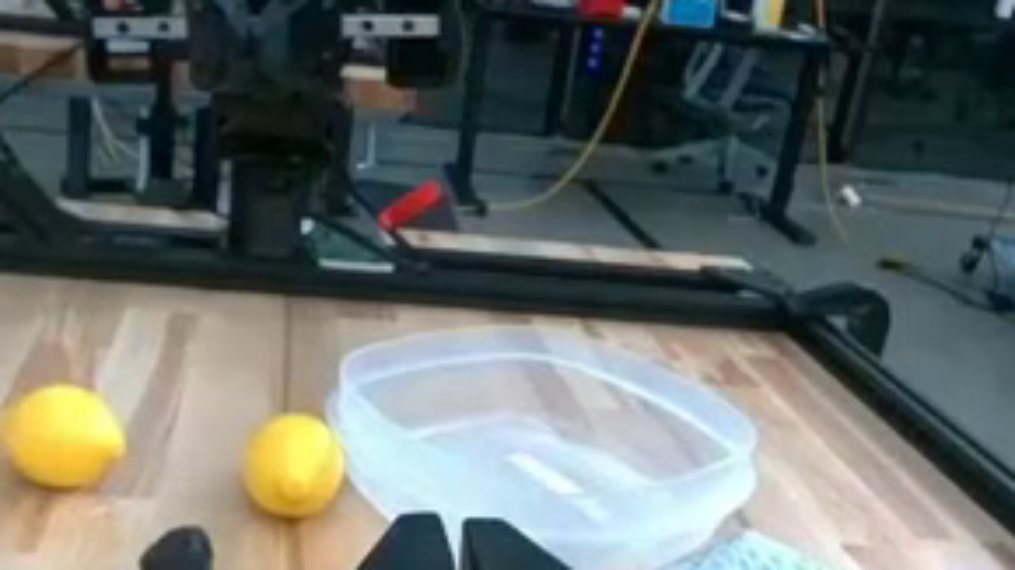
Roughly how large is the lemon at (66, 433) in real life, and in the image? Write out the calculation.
Actual size ≈ 4.4 cm
Edge pixels: (15, 468), (106, 408)
Apparent size = √((106 − 15)² + (468 − 408)²) = 109 px
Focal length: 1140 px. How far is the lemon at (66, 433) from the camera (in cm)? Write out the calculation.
Distance = focal length × actual size ÷ apparent size = 1140 × 4.4 ÷ 109 = 46.0 cm
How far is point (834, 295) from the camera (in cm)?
78.1
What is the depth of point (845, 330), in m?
0.76
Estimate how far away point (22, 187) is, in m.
0.73
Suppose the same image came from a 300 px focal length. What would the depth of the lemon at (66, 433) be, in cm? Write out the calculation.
Distance = focal length × actual size ÷ apparent size = 300 × 4.4 ÷ 109 = 12.1 cm
